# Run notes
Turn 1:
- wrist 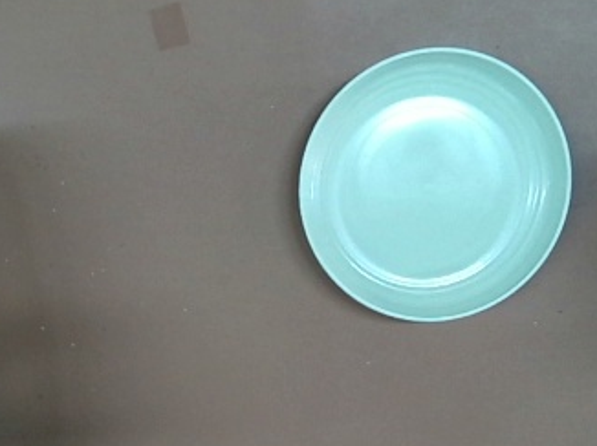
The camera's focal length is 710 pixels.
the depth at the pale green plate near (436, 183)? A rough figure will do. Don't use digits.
fifty-five centimetres
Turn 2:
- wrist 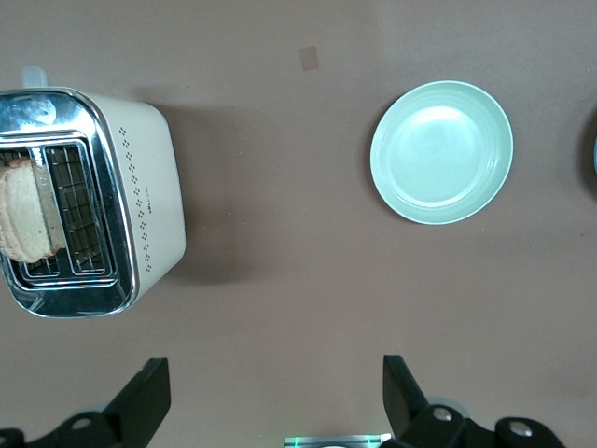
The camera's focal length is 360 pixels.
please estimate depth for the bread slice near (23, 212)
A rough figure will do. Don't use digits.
thirty-five centimetres
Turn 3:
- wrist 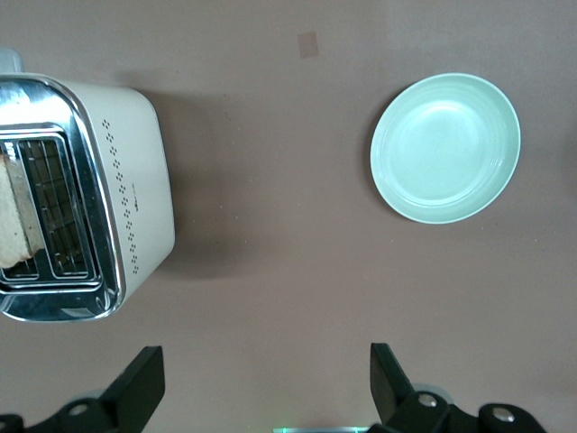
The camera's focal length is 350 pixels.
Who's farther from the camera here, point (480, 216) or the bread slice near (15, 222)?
point (480, 216)
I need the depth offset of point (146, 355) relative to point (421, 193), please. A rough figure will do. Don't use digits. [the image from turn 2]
nine centimetres
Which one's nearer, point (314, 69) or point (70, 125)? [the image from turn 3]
point (70, 125)
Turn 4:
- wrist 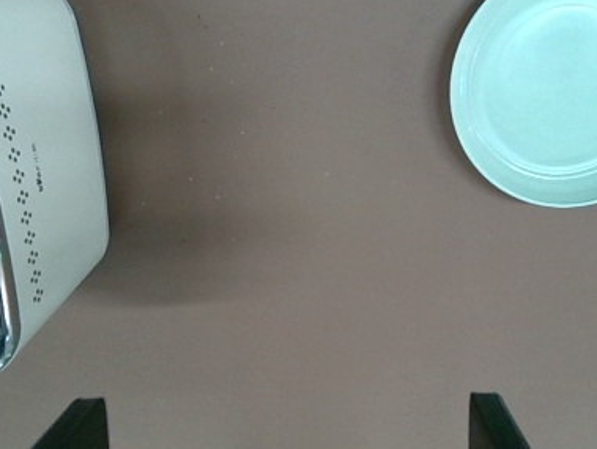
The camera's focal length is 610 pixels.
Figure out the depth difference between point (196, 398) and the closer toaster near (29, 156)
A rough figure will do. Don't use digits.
twenty-two centimetres
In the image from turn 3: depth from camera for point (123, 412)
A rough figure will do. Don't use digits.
eleven centimetres
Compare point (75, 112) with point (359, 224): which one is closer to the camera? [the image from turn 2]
point (75, 112)
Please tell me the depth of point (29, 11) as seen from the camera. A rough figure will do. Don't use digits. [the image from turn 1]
fifty-two centimetres
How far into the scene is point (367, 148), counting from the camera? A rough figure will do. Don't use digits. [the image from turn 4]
fifty centimetres
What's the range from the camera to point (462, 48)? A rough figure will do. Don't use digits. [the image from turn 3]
forty-five centimetres
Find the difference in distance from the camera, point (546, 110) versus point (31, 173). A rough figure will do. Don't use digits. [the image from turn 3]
fourteen centimetres
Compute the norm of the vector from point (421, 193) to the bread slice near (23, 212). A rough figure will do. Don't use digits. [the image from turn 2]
forty-eight centimetres
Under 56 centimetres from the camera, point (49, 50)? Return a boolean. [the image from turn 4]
true
